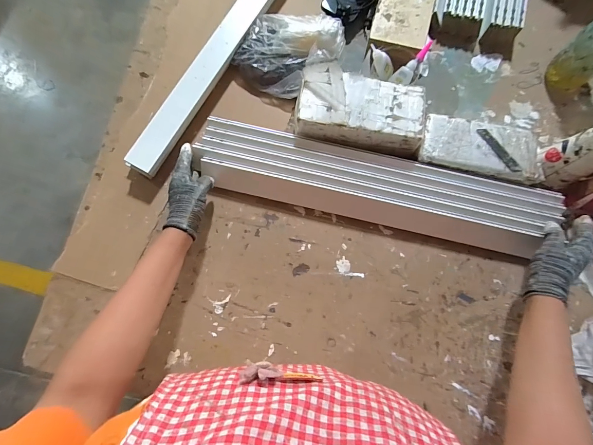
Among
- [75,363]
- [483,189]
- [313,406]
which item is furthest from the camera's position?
[483,189]

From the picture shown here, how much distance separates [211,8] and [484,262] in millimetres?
775

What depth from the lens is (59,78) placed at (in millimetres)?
1711

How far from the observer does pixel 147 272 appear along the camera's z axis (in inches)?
15.90

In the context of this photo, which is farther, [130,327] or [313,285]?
[313,285]

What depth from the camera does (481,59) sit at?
0.655 meters

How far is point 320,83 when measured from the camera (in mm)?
519

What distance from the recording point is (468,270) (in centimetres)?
55.2

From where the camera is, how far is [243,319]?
530 mm

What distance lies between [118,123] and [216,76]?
0.724ft

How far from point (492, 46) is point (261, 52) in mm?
499

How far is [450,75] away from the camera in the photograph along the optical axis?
64.9 centimetres

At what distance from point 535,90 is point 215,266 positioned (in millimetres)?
746

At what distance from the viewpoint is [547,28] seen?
662mm

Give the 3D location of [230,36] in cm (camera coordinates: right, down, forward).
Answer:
(-13.1, -36.9, 59.3)

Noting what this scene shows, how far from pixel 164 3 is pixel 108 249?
0.558 meters

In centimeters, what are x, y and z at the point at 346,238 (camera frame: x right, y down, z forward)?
(9.4, 2.9, 56.0)

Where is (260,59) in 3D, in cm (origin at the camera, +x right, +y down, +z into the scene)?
(-7.2, -32.5, 59.5)

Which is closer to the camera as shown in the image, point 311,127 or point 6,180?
point 311,127

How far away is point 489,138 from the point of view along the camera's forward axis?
543 millimetres

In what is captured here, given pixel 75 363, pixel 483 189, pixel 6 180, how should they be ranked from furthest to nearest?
pixel 6 180 > pixel 483 189 > pixel 75 363

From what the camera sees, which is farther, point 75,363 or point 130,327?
point 130,327

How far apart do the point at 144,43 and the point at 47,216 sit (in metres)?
1.420
